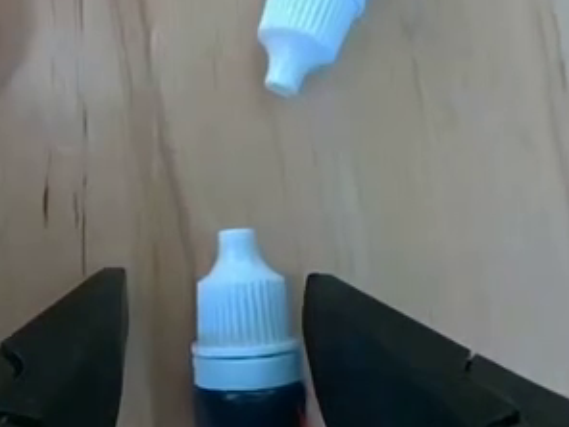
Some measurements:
> Estimate the distance from the camera to the food coloring bottle @ [247, 393]. Measure in inches. Reply in plain English.
From the viewpoint of this photo, the food coloring bottle @ [247, 393] is 3.7 in away.
> Point [156, 49]: less than 3 in from camera?
no
> Say how far the food coloring bottle @ [247, 393] is from point [198, 72]. Measure in inches. Reply in plain English.
Measured point to point, the food coloring bottle @ [247, 393] and point [198, 72] are 2.2 in apart.
> Point [521, 281] further away than point [519, 408]?
yes
